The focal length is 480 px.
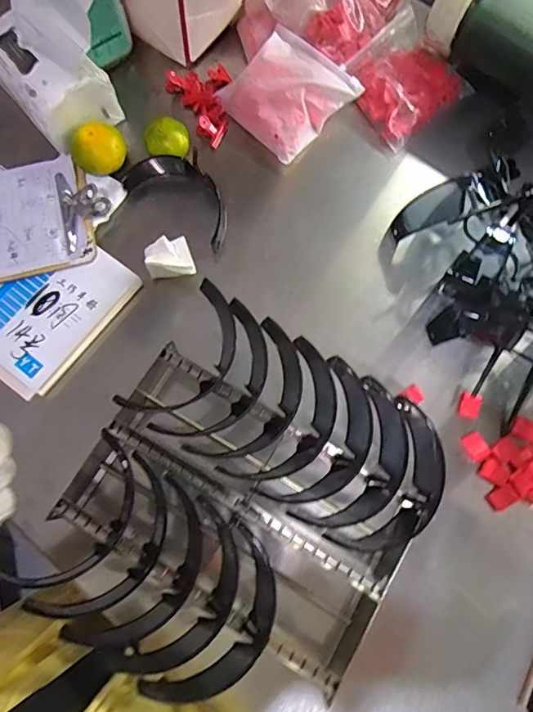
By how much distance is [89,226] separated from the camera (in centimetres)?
57.5

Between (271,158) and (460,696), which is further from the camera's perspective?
(271,158)

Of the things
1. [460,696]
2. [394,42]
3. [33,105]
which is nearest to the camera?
[460,696]

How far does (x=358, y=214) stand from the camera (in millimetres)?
599

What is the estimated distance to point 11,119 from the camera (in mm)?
639

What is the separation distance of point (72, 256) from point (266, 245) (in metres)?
0.23

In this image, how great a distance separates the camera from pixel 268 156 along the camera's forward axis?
0.61 metres

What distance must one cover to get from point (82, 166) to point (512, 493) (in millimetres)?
618

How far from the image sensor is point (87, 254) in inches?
22.12

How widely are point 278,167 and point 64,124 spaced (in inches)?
10.25

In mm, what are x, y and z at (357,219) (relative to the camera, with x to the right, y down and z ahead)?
(113, -169, 598)

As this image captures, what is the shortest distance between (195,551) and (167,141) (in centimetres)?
46.4

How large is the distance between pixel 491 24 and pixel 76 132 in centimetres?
49.2

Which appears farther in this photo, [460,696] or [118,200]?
[118,200]

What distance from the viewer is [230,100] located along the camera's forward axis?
0.62 meters

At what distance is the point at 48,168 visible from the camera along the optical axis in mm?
590

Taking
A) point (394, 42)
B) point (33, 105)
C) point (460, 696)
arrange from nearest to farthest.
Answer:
point (460, 696) → point (33, 105) → point (394, 42)

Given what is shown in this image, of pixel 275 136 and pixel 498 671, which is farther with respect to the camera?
pixel 275 136

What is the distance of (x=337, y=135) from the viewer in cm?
62.5

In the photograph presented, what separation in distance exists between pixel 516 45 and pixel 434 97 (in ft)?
0.33

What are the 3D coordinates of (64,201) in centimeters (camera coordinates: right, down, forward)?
(-23.9, -18.3, 57.0)

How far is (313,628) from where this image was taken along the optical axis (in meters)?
0.48

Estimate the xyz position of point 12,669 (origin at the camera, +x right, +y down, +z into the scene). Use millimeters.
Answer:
(-217, 267, 410)
